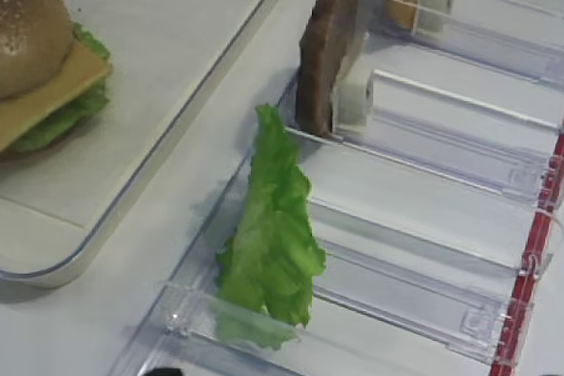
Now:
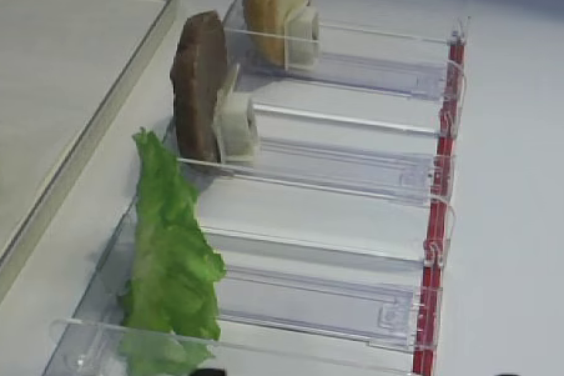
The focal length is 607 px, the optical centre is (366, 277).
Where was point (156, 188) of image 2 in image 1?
[272, 169]
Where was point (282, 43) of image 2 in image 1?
[413, 10]
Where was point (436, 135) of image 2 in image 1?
[557, 131]
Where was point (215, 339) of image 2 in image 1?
[303, 324]
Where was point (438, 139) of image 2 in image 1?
[558, 136]
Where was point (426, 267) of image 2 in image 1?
[519, 276]
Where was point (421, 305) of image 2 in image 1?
[507, 317]
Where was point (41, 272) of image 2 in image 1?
[150, 215]
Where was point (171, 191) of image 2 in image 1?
[286, 177]
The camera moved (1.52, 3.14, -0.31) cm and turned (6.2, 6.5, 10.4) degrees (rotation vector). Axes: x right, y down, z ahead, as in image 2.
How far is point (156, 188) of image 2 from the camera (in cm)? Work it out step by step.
Match in image 1: (272, 169)
Lens distortion: small
Corrected for the turn = (272, 169) rotated by (-6.2, -6.5, -10.4) degrees = (189, 259)
Parallax in y = 259 - 188 = 71 px
Pixels from centre = 259 - 277 = -18 px
Depth = (focal length × move down - pixels from centre × move ahead) / parallax = (607 × 3.14 - (-18) × (-0.31)) / 71 = (1905.98 - 5.58) / 71 = 1900.4 / 71 = 26.8 cm
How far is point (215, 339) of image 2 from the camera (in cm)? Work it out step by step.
Match in image 1: (303, 324)
Lens distortion: small
Corrected for the turn = (303, 324) rotated by (-6.2, -6.5, -10.4) degrees = (247, 409)
Parallax in y = 409 - 339 = 70 px
Pixels from centre = 409 - 277 = 132 px
Depth = (focal length × move down - pixels from centre × move ahead) / parallax = (607 × 3.14 - 132 × (-0.31)) / 70 = (1905.98 - (-40.92)) / 70 = 1946.9 / 70 = 27.8 cm
